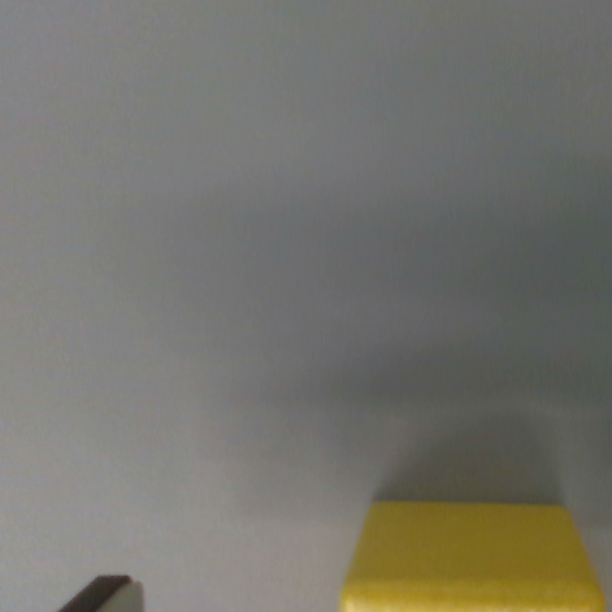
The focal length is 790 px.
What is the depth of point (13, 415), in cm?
17.6
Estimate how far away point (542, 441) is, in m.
0.170
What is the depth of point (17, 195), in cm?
17.1
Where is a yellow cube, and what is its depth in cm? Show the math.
Position in the image: (428, 556)
Edge pixels: (354, 556), (586, 556)
Apparent size = 586 - 354 = 232 px
Real size: about 4.2 cm
Distance = focal length * real size / apparent size = 790 * 4.2 / 232 = 14.3 cm
